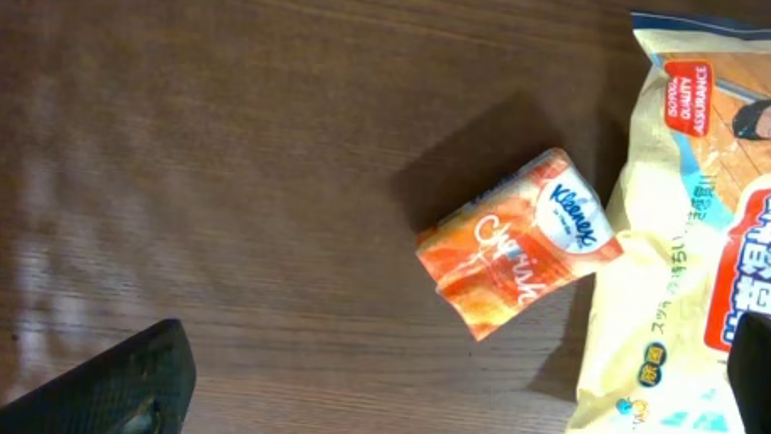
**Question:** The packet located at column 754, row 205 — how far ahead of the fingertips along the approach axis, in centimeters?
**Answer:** ~11.9 centimeters

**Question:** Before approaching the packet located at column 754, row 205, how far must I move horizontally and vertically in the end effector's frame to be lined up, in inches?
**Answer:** right by 4.7 inches and down by 1.8 inches

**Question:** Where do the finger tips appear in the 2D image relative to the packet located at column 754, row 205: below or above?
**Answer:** below

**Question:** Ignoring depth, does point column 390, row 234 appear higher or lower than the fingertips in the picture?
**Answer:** higher

